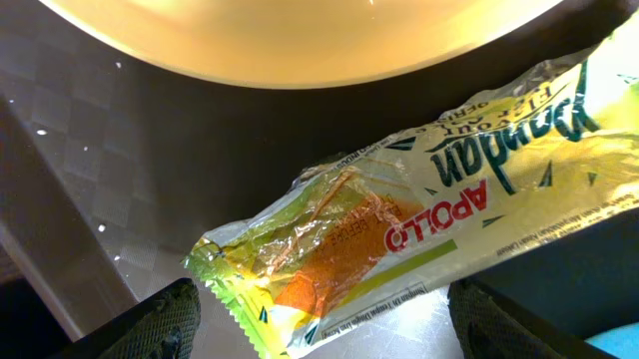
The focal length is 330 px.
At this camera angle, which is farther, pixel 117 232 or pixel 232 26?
pixel 117 232

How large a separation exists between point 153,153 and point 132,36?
39 millimetres

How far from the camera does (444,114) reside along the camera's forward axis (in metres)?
0.09

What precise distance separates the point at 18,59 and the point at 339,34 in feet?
0.32

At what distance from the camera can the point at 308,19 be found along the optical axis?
0.08m

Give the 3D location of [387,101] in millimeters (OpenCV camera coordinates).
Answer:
(19, -23, 92)

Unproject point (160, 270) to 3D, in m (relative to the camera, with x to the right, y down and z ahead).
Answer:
(-0.058, 0.032, 0.115)

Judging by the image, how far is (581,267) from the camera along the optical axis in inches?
3.95

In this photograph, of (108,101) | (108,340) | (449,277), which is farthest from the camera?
(108,101)

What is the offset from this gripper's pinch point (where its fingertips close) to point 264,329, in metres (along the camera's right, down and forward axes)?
(-0.016, 0.011, 0.001)

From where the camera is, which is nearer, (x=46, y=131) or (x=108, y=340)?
(x=108, y=340)

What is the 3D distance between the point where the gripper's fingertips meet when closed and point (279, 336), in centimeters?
1.7

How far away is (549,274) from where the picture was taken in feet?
0.34

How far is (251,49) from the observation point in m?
0.08

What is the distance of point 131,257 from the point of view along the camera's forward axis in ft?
0.38

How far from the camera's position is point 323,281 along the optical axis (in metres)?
0.09

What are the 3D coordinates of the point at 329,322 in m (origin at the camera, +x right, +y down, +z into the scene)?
(0.002, 0.039, 0.089)

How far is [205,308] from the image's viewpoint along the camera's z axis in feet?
0.39

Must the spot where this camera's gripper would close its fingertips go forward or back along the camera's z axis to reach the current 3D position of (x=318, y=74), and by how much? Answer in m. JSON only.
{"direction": "back", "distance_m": 0.019}

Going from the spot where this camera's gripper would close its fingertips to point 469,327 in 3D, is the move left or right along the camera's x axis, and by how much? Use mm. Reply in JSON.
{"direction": "right", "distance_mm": 40}

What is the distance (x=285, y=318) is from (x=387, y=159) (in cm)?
5.4

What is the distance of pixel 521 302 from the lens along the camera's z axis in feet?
0.35

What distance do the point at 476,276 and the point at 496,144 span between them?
48mm

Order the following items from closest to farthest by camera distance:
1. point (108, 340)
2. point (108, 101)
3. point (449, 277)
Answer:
point (108, 340) → point (449, 277) → point (108, 101)

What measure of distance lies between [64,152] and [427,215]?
0.379 feet

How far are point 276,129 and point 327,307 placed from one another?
0.05 metres

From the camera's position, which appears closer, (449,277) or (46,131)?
(449,277)
